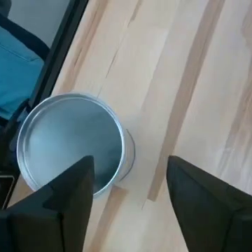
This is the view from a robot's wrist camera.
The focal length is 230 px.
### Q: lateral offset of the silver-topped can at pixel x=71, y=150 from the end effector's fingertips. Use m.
It comes to 0.034 m to the left.

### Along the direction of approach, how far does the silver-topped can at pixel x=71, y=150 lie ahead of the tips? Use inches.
Estimated 1.2 in.

